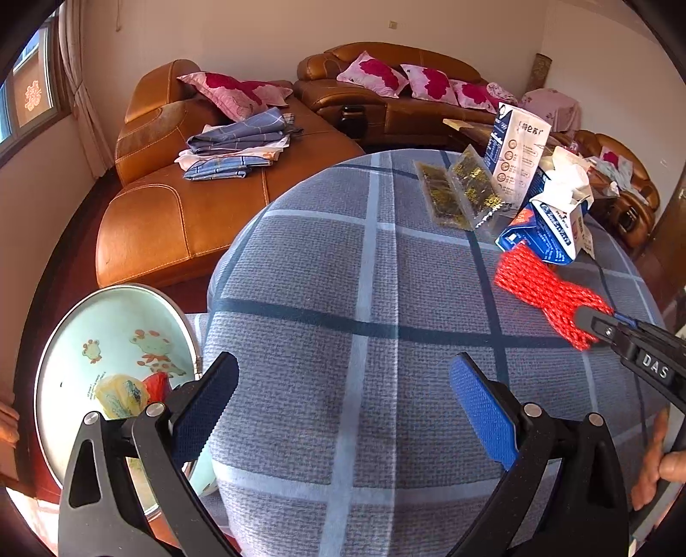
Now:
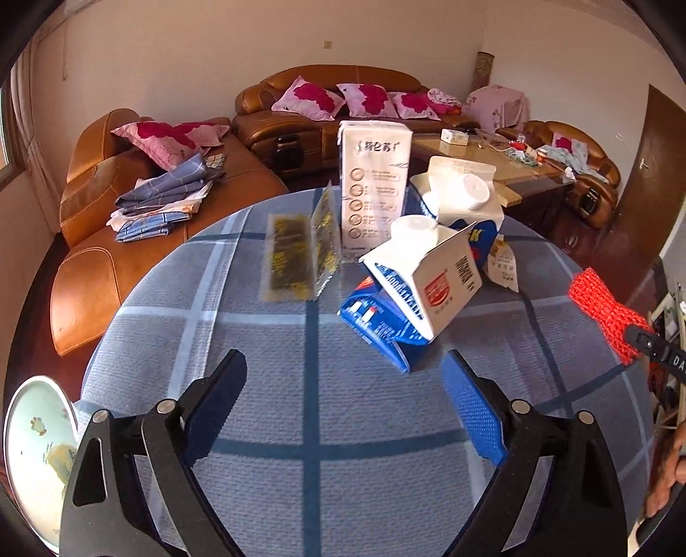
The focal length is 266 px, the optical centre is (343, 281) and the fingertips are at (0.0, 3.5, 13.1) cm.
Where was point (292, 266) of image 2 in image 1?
[449, 202]
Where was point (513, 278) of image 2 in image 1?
[591, 249]
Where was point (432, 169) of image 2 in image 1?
[554, 155]
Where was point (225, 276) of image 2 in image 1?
[392, 198]
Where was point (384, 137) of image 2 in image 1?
[535, 123]
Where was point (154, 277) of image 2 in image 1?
[311, 188]
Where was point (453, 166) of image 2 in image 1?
[566, 156]
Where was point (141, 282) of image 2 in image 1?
[291, 191]
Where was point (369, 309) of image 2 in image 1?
[522, 240]
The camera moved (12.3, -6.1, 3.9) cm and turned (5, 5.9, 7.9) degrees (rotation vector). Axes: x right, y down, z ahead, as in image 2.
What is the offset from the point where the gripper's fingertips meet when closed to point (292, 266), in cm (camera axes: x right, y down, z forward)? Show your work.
Match in image 1: (449, 202)
Lens distortion: too large to triangulate
Estimated depth ≈ 24.4 cm
Right of the camera = (x - centre x) × depth / focal length = (292 - 343) × 24.4 / 266 = -4.7 cm
Down from the camera = (y - centre y) × depth / focal length = (266 - 281) × 24.4 / 266 = -1.4 cm
From the fingertips = (right, down, depth) - fingertips = (-4.7, -1.4, 24.4) - (0.0, 3.5, 13.1) = (-4.7, -4.9, 11.3) cm
Between the fingers? no
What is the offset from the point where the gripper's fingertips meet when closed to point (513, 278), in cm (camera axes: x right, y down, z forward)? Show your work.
Match in image 1: (591, 249)
Lens distortion: too large to triangulate
Estimated depth ≈ 23.3 cm
Right of the camera ≈ 17.6 cm
Down from the camera ≈ -0.3 cm
From the fingertips = (right, down, depth) - fingertips = (17.6, -0.3, 23.3) - (0.0, 3.5, 13.1) = (17.6, -3.8, 10.2) cm
Between the fingers? no
